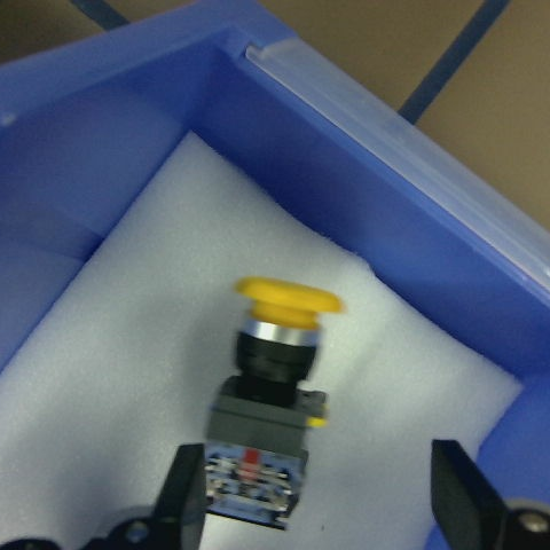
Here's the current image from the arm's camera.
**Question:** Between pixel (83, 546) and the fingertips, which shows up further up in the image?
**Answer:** the fingertips

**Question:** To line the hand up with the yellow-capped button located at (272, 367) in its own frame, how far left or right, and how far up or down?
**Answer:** 0.5 in left, 1.0 in up

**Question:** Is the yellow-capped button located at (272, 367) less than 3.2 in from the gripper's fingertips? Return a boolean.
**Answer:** true

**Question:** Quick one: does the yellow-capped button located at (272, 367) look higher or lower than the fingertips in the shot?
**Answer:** higher

